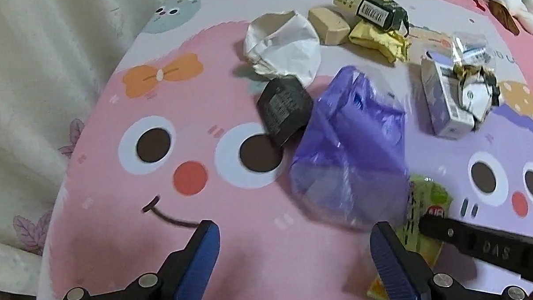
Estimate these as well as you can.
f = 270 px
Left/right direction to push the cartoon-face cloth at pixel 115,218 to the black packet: right.
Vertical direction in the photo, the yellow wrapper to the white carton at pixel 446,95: down.
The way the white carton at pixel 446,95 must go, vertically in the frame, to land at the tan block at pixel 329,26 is up.
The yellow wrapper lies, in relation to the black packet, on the right side of it in the image.
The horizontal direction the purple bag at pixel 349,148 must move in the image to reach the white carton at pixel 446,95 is right.
